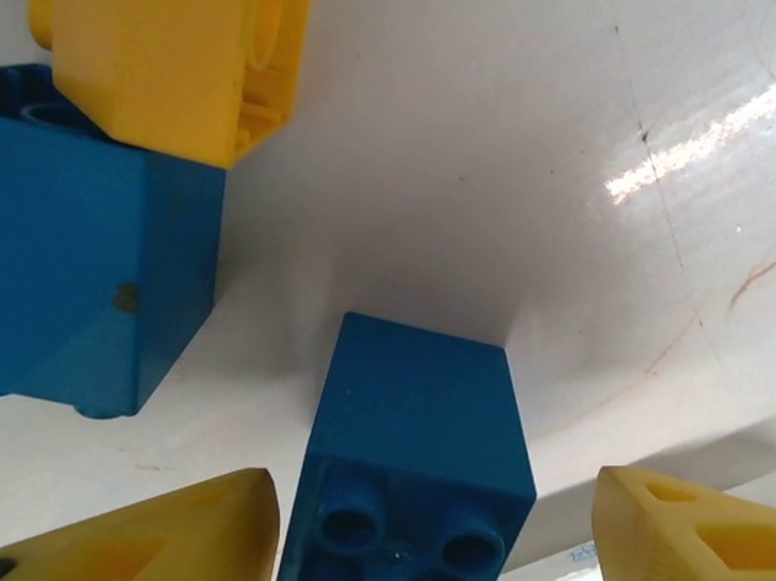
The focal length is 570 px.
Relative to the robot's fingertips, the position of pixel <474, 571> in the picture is lower.
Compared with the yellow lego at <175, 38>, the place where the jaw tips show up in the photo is lower.
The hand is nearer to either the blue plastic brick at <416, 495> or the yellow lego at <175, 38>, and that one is the blue plastic brick.
